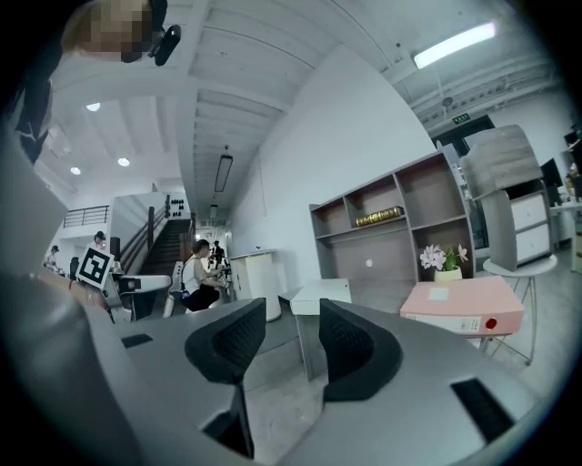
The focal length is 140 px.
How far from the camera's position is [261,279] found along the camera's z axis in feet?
4.482

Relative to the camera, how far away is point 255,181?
2.335 metres

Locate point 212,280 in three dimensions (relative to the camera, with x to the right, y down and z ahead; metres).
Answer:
(-1.062, 0.671, 1.645)

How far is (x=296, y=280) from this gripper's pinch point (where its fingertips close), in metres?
1.468

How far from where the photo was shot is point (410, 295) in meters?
0.344

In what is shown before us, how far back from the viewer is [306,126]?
1190mm

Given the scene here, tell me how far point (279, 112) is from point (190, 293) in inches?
106.39

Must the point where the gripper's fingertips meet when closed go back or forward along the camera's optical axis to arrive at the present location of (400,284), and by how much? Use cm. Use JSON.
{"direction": "forward", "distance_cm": 47.1}

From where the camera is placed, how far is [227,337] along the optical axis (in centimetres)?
6.3

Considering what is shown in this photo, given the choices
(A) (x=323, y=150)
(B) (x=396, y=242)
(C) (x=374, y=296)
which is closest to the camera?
(C) (x=374, y=296)

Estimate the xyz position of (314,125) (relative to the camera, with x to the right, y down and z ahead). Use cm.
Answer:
(21.7, -99.9, 109.7)

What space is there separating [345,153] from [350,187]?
0.268 meters

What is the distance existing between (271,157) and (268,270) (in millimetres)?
1537

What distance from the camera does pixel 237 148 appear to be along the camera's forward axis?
212.7 centimetres

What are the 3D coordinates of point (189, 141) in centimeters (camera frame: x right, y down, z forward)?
(-147.2, -130.0, 150.9)

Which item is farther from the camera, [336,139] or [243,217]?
[243,217]

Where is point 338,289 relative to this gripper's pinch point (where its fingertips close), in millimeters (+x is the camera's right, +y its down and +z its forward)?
(232, 225, 494)

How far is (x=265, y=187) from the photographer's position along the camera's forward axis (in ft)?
6.534

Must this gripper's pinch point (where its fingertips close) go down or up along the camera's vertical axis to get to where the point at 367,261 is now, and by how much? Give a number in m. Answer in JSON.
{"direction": "down", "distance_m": 0.145}

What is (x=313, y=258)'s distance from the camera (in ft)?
4.059

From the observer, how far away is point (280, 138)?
1.596 metres

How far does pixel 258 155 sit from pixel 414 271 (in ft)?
8.404

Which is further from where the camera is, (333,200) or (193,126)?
(193,126)

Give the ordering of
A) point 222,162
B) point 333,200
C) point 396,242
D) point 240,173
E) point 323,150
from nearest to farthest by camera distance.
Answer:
point 396,242 → point 333,200 → point 323,150 → point 222,162 → point 240,173

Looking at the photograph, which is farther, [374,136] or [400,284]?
[374,136]

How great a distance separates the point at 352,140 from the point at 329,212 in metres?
0.559

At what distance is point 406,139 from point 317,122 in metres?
0.819
